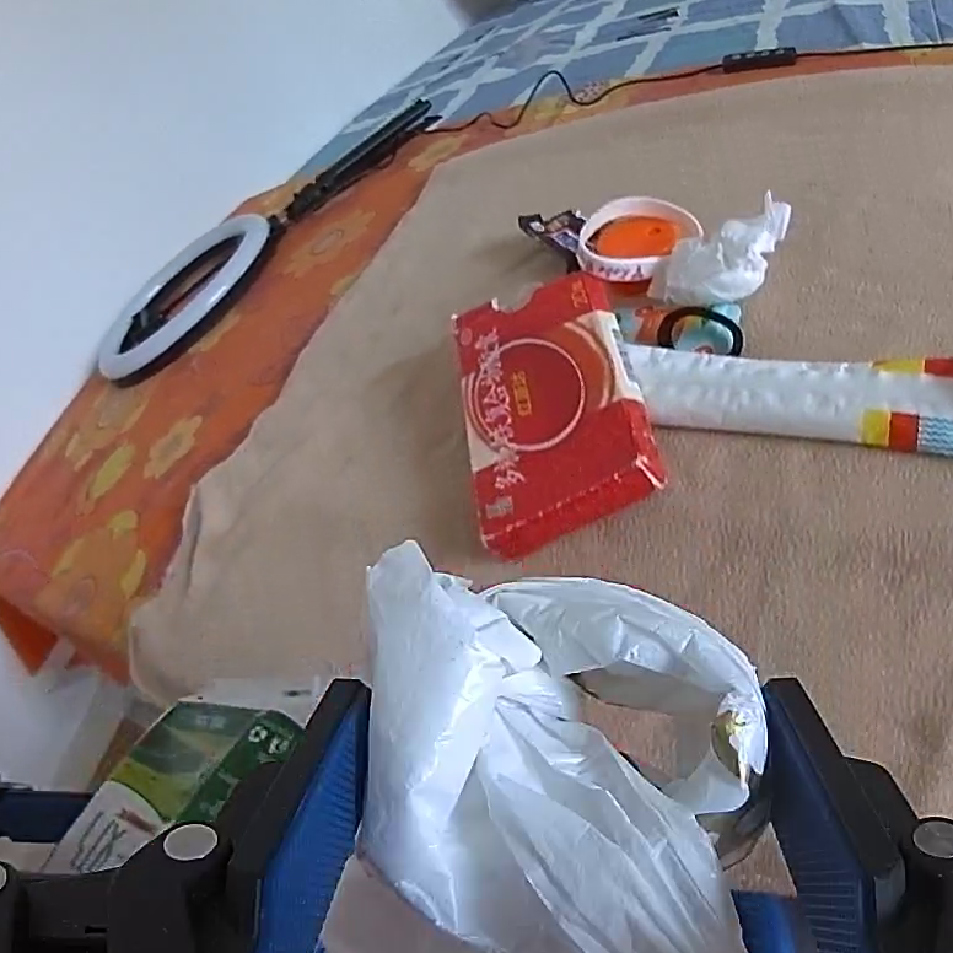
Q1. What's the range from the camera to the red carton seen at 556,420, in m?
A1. Around 0.319m.

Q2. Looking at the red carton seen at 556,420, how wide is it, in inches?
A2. Around 3.1in across.

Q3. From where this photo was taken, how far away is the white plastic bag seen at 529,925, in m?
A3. The depth is 0.095m.

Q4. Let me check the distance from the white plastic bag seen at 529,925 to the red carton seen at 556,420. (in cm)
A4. The distance is about 24.2cm.

